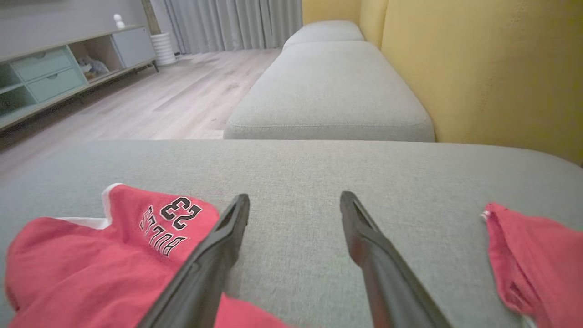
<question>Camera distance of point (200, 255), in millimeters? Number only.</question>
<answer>74</answer>
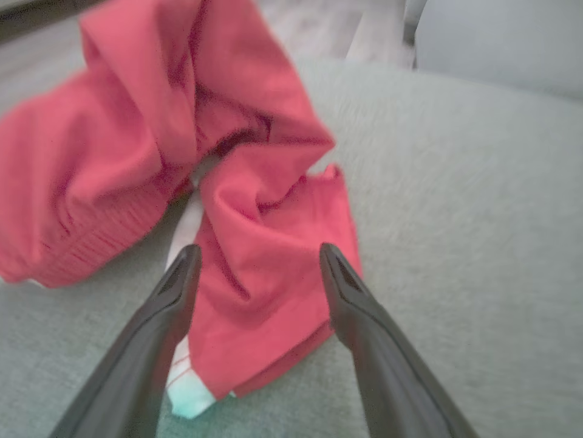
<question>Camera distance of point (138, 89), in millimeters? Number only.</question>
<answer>92</answer>
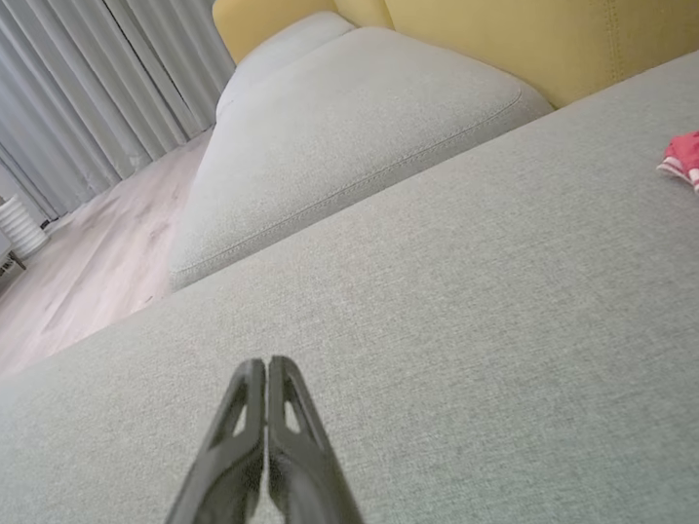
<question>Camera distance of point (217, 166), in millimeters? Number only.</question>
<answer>912</answer>
